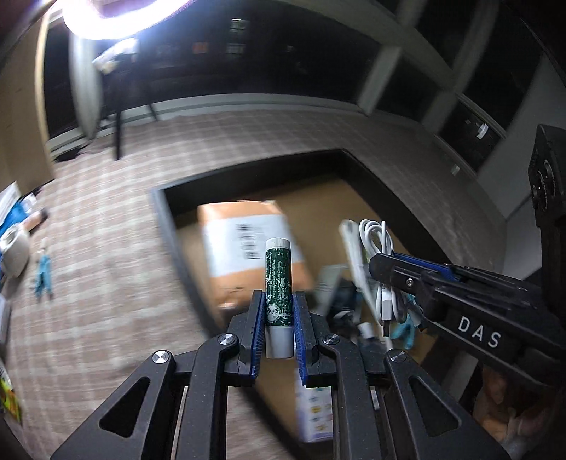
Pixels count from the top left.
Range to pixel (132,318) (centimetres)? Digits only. 16.6
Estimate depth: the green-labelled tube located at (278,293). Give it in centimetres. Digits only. 11.3
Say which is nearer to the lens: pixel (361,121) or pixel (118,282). pixel (118,282)
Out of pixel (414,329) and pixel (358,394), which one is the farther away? pixel (414,329)
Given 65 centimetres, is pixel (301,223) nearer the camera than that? Yes
